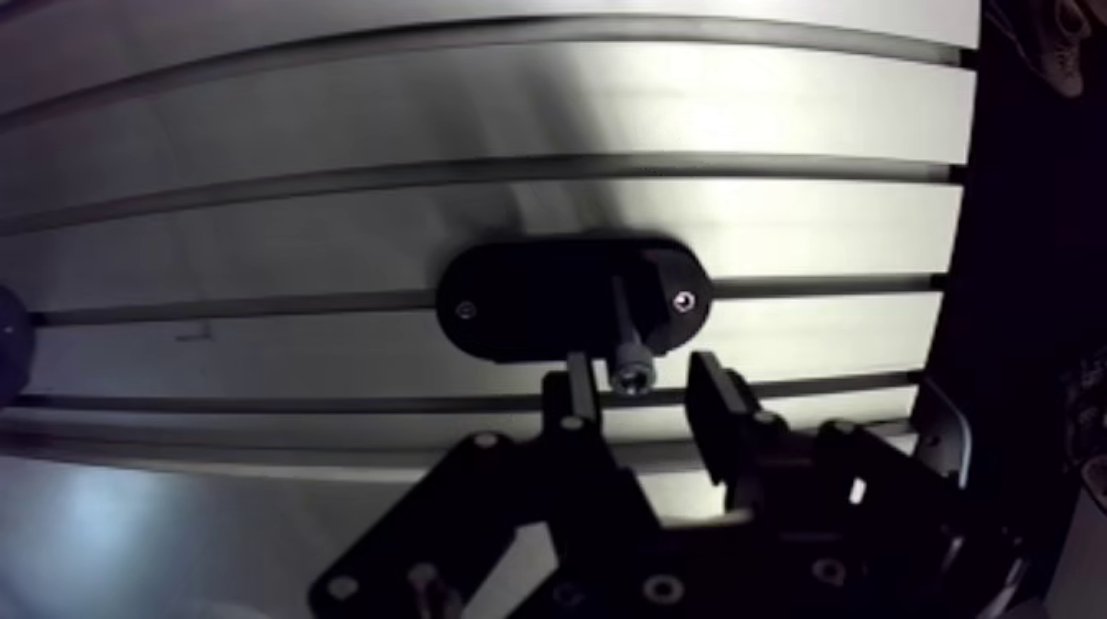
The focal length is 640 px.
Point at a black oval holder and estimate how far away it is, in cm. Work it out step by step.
Pixel: (527, 305)
Edge pixels: (435, 297), (710, 301)
Span in pixels = sqrt((710 - 435)**2 + (301 - 297)**2) = 275 px
Real span ~ 10.3 cm
Distance from the camera = focal length * real span / span in pixels = 640 * 10.3 / 275 = 24.0 cm
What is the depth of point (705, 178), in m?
0.222
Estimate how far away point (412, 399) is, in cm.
27.3
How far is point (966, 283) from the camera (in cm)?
25.0
